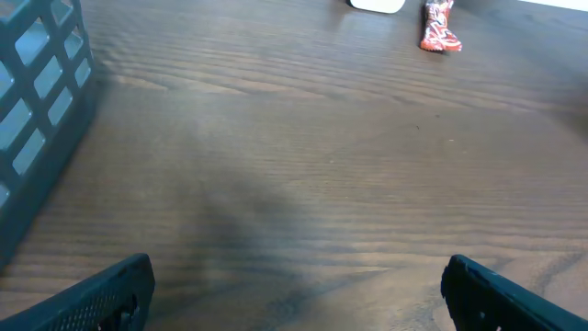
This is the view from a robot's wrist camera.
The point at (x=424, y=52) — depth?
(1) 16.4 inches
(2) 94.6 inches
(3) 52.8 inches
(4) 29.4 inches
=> 1
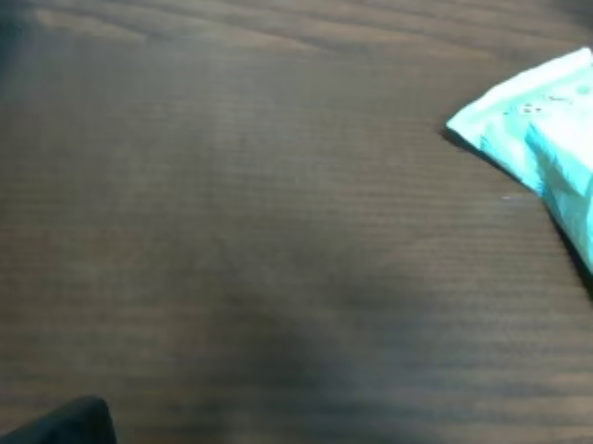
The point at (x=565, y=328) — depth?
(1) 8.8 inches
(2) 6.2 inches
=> 1
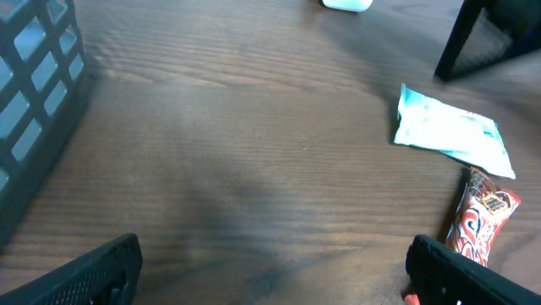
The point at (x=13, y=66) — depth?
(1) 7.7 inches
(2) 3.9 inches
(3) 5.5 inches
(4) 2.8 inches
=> 3
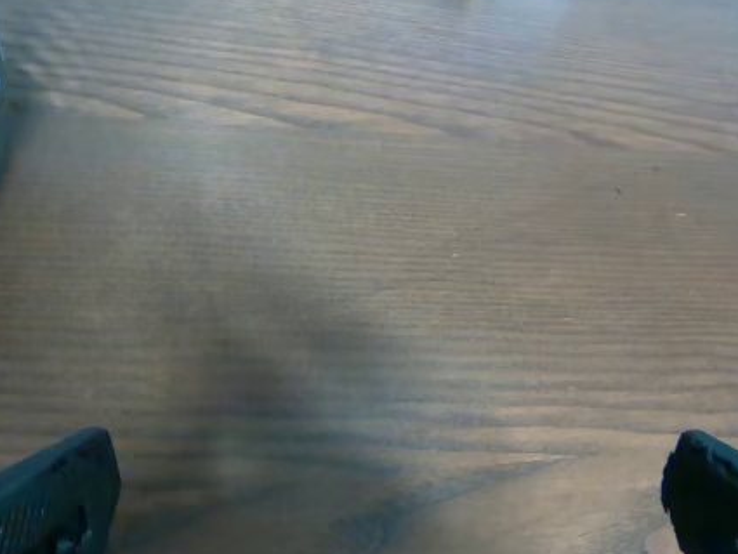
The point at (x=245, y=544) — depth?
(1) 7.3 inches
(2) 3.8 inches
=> 1
